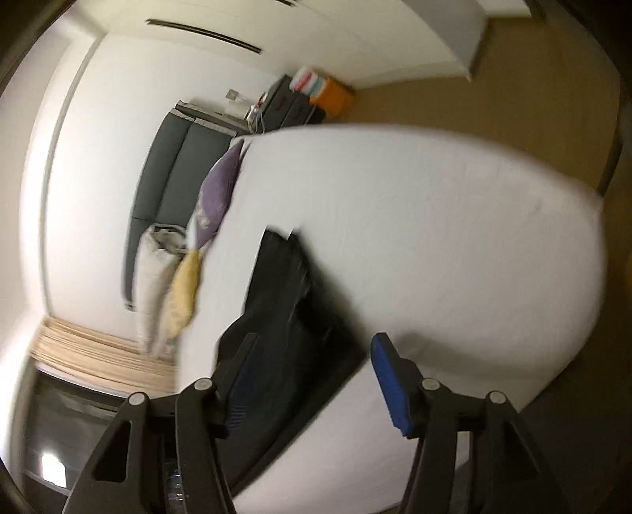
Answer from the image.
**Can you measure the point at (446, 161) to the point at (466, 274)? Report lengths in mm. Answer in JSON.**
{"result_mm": 102}

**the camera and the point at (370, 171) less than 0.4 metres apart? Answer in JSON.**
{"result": true}

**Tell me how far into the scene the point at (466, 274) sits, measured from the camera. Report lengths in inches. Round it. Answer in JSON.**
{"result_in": 6}

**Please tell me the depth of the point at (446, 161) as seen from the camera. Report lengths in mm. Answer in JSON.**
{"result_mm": 171}

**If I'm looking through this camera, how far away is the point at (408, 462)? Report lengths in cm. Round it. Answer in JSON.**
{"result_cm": 13}

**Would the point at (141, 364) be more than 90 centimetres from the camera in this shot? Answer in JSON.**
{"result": true}

